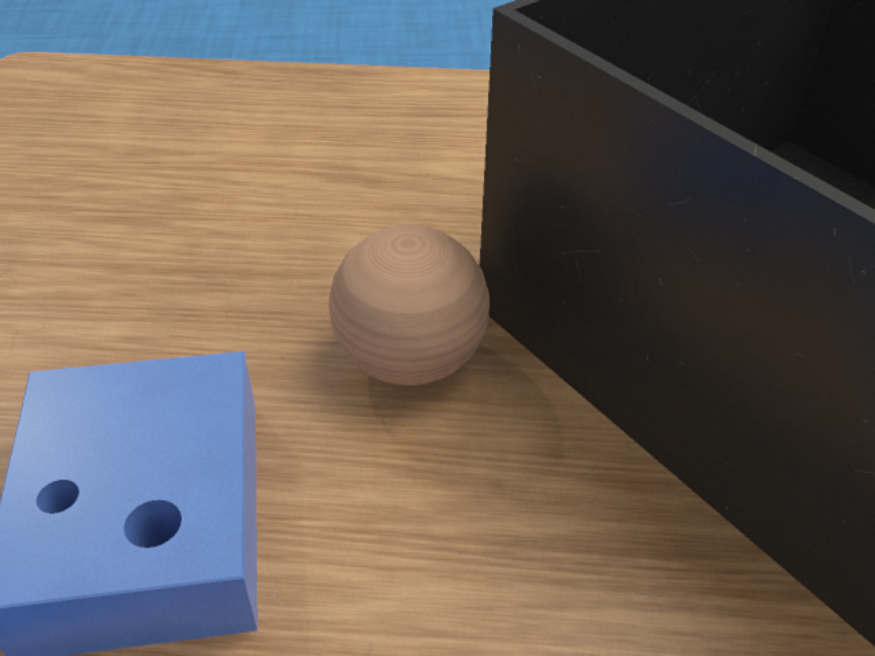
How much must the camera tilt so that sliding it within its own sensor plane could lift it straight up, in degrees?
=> About 44°
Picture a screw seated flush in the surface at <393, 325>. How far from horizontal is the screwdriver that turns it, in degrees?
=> About 27°
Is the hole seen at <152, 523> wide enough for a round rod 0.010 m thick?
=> Yep
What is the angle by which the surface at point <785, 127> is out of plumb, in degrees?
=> About 1°
